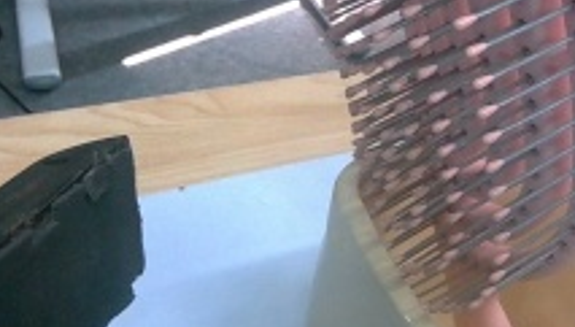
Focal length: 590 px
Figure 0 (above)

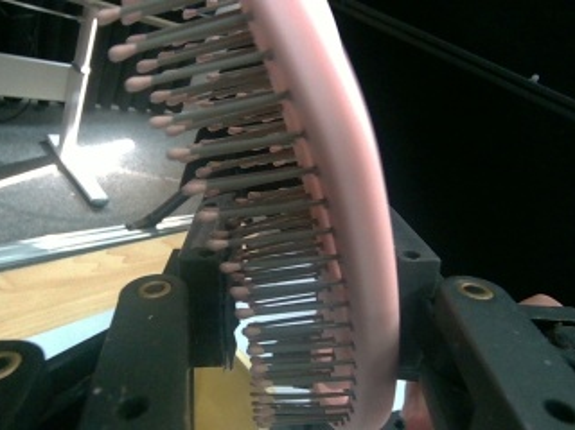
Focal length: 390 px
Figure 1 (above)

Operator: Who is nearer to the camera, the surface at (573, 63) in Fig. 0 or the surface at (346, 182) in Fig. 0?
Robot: surface at (573, 63) in Fig. 0
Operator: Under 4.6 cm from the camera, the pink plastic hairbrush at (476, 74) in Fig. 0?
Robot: No
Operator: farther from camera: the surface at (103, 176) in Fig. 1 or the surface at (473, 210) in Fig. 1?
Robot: surface at (103, 176) in Fig. 1
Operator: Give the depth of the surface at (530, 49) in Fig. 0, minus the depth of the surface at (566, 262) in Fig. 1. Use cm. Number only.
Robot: -89.6
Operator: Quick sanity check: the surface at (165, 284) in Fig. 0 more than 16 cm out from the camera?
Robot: Yes
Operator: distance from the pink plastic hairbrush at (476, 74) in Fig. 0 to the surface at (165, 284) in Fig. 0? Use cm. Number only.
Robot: 19.1
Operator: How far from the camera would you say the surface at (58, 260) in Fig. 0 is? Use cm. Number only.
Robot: 7.4
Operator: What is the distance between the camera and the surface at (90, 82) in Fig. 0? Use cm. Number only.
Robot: 134.4
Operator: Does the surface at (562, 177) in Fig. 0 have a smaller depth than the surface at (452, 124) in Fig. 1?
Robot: Yes
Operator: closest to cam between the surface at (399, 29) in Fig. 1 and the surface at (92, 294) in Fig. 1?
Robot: surface at (92, 294) in Fig. 1
